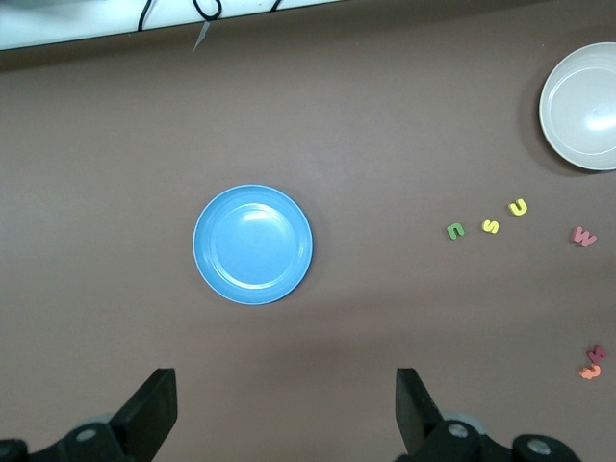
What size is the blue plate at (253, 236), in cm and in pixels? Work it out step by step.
True span ≈ 19.8 cm
Edge pixels: (253, 185), (253, 304)
Span in pixels = 304 - 185 = 119 px
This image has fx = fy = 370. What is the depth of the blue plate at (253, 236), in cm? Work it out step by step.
Depth = focal length · true span / span in pixels = 370 · 19.8 / 119 = 61.6 cm
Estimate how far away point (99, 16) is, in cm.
61.4
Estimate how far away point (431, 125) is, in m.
0.616
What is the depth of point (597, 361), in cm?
61.5
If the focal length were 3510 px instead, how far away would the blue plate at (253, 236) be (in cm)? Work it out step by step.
Depth = focal length · true span / span in pixels = 3510 · 19.8 / 119 = 584.0 cm
